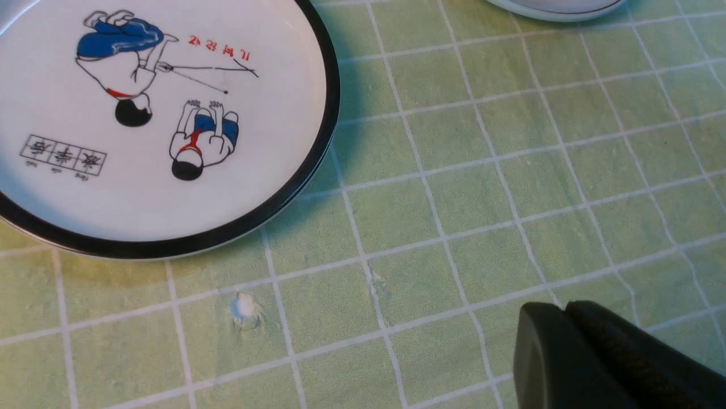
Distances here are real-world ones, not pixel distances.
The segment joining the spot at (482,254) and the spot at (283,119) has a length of 0.14 metres.
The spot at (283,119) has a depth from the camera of 0.29 metres.
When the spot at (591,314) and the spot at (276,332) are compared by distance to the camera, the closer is the spot at (591,314).
